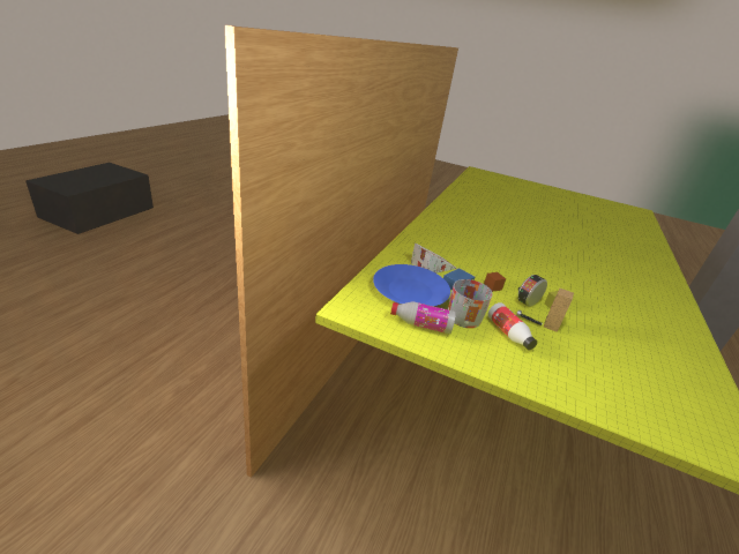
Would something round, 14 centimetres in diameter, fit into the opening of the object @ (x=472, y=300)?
No
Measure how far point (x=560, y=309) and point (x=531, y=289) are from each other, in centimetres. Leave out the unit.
9
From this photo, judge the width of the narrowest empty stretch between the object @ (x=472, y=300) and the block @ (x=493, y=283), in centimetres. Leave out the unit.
11
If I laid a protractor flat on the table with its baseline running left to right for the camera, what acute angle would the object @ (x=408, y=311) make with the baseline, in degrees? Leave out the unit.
13
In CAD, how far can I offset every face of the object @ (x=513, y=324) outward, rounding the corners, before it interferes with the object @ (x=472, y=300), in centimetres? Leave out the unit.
1
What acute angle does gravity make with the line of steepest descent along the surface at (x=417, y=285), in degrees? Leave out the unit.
88
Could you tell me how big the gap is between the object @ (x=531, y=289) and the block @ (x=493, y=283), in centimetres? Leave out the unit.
6
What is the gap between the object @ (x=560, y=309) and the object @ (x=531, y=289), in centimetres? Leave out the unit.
6
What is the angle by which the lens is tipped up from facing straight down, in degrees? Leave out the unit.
59
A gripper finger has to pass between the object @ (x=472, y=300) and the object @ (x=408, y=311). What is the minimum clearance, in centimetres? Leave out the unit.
1
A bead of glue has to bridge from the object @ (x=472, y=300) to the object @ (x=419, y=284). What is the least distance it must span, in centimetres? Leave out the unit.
1
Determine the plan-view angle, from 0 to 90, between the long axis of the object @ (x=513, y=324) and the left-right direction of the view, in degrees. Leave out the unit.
68
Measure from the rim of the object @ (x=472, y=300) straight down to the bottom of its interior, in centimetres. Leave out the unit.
8
